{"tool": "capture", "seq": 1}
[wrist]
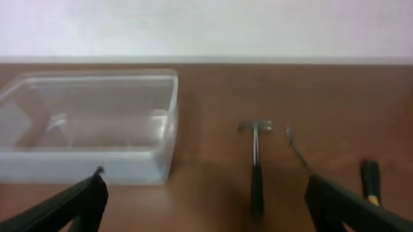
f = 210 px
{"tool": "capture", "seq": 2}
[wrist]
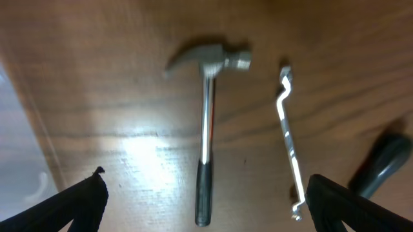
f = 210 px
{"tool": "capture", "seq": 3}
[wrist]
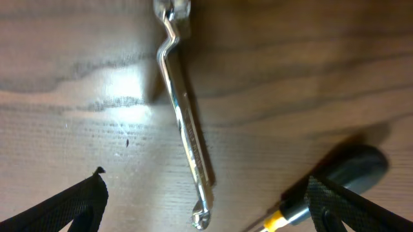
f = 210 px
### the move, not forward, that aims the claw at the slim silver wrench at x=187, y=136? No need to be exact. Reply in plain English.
Centering the claw on the slim silver wrench at x=187, y=136 means moving it 0.01 m left and 0.01 m up.

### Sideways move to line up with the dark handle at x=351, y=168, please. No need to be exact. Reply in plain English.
The left/right displacement of the dark handle at x=351, y=168 relative to the tool tip is 0.09 m right.

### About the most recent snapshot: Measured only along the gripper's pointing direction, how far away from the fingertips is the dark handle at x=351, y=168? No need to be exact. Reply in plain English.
The fingertips would draw level with the dark handle at x=351, y=168 after a forward move of 0.03 m.

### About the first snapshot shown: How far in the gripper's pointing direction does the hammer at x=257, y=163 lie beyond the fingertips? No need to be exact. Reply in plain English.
Along the tool axis, the hammer at x=257, y=163 sits beyond the tool tip by 0.22 m.

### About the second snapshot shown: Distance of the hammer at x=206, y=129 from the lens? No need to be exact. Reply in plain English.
The image puts the hammer at x=206, y=129 at a depth of 0.19 m.

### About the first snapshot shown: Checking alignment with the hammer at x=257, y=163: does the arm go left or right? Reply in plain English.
To center on the hammer at x=257, y=163, the arm must translate right.

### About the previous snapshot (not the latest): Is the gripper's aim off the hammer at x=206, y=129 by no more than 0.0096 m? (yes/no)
No.

